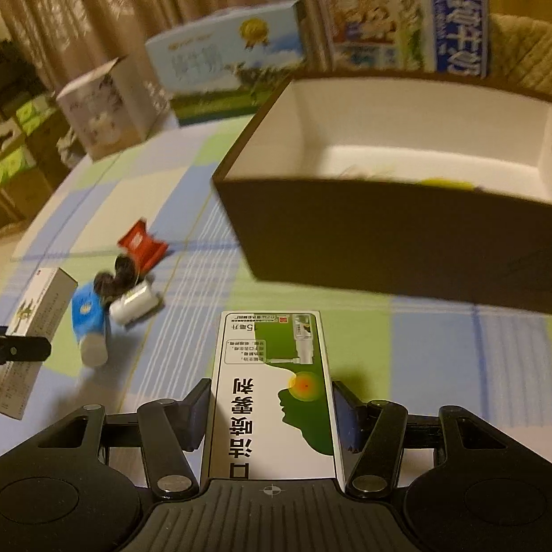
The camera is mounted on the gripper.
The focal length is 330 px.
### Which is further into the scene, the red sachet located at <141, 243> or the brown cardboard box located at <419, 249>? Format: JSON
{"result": "red sachet"}

